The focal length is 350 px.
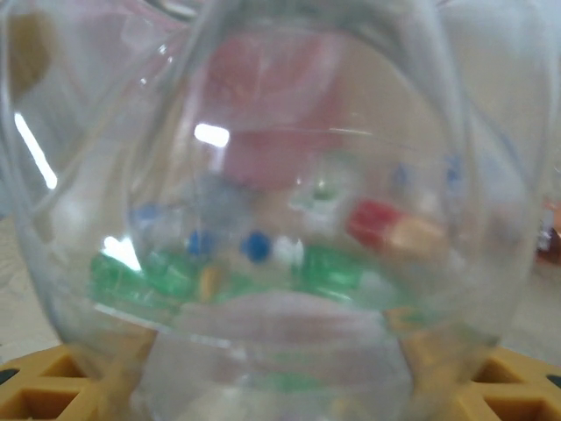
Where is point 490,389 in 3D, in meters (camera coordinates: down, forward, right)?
(0.030, 0.057, 0.036)

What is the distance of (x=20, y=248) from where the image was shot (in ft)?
1.727

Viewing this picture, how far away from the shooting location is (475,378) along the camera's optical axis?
0.206 ft

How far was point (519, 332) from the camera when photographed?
0.297 meters

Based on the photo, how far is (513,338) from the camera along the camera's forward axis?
0.296 metres

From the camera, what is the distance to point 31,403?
5.7 centimetres

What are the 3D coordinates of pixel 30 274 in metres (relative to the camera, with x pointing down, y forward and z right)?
(0.093, 0.483, -0.351)

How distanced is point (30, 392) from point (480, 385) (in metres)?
0.076

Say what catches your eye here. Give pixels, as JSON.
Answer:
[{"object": "clear bottle", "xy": [281, 202]}]

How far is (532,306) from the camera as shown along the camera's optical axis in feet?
1.003

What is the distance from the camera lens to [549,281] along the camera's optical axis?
0.314m

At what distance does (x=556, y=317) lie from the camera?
11.67 inches
